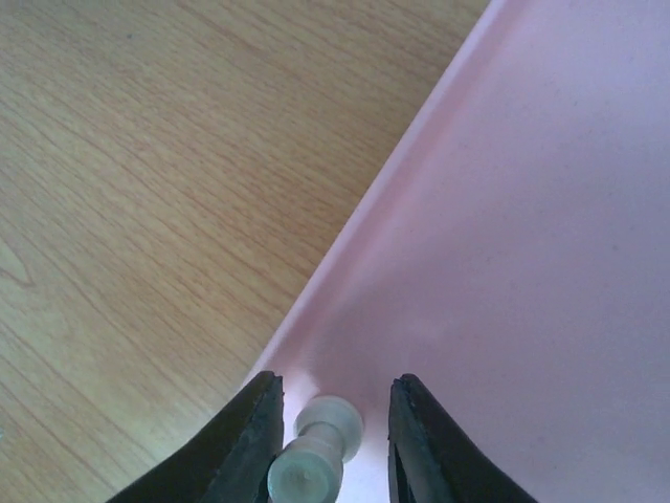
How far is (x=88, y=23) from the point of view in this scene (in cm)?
13.5

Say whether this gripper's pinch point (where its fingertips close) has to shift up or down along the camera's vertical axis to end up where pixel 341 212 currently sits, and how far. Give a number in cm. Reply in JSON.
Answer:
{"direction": "up", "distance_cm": 4.4}

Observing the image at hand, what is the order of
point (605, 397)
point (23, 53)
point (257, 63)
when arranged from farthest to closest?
1. point (23, 53)
2. point (257, 63)
3. point (605, 397)

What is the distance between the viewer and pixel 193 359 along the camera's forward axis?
0.12 m

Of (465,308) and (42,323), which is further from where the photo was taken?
(42,323)

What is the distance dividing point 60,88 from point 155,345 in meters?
0.09

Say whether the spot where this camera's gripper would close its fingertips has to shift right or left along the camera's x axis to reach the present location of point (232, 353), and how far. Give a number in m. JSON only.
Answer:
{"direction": "left", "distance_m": 0.030}

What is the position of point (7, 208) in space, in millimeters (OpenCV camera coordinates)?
(-114, -15, 141)

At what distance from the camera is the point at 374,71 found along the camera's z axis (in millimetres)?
110

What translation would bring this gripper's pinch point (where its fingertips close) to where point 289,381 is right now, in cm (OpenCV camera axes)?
(-1.3, 0.1, 1.2)

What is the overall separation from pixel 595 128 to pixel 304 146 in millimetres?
71

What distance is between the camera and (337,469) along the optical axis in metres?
0.08

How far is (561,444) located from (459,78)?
88mm

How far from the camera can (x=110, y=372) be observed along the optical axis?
0.13 meters

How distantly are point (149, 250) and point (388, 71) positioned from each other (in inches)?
3.45

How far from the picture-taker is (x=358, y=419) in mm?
101

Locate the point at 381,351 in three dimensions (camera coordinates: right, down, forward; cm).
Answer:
(1.2, 2.5, 10.4)

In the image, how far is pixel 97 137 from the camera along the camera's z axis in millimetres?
133

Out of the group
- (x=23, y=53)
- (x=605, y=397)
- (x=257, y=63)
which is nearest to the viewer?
(x=605, y=397)

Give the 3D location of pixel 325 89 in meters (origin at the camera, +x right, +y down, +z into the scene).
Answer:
(-0.003, -0.044, 0.113)

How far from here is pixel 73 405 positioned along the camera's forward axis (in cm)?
13.1

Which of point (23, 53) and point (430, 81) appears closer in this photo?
point (430, 81)

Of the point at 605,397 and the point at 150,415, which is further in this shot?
the point at 150,415

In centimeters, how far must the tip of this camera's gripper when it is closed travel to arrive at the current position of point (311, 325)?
1.9

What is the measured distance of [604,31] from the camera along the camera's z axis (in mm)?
93

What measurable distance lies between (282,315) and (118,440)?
6.8 cm
